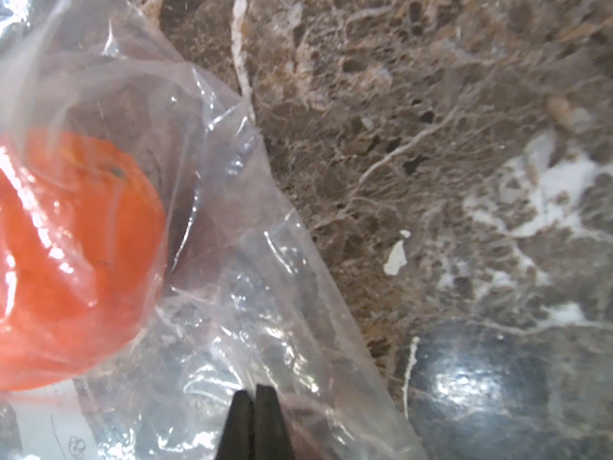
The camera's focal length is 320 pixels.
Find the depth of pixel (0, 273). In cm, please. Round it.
7
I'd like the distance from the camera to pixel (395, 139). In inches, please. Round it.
4
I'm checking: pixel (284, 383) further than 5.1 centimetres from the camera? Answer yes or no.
yes
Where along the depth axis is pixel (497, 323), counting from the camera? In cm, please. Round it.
11
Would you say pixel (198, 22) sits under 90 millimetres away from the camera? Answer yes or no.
no
